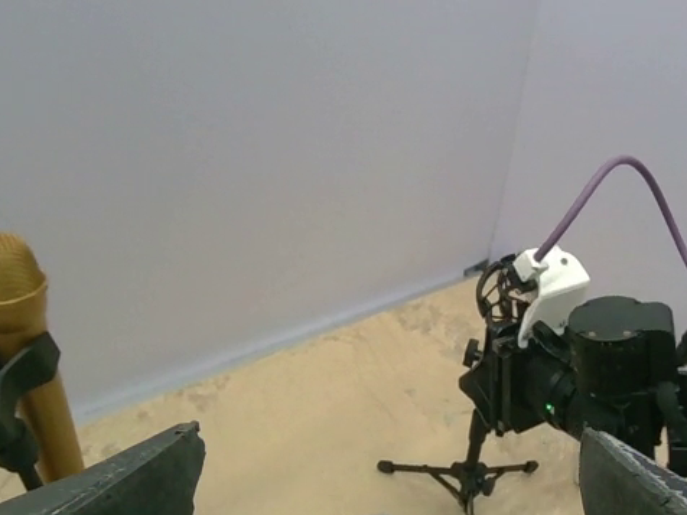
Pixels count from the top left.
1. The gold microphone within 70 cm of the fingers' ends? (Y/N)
Y
